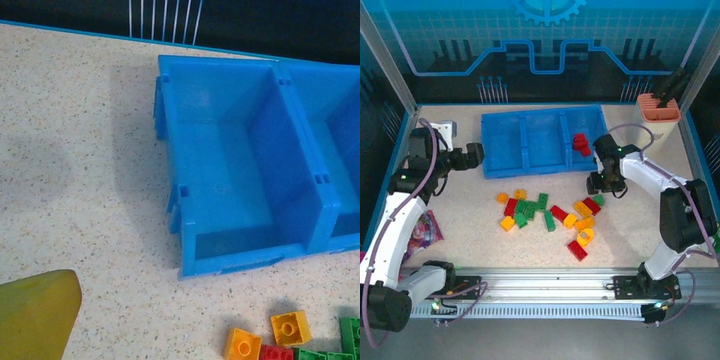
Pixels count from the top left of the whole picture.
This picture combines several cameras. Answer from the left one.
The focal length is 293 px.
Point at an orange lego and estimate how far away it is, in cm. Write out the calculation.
Position in the image: (290, 327)
Edge pixels: (273, 333), (308, 325)
Span in pixels = sqrt((308 - 273)^2 + (333 - 325)^2) = 36 px
Actual span: about 4.0 cm
Distance = focal length * actual span / span in pixels = 293 * 4.0 / 36 = 32.6 cm
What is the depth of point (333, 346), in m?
0.341
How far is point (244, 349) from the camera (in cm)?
30.3
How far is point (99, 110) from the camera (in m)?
0.410
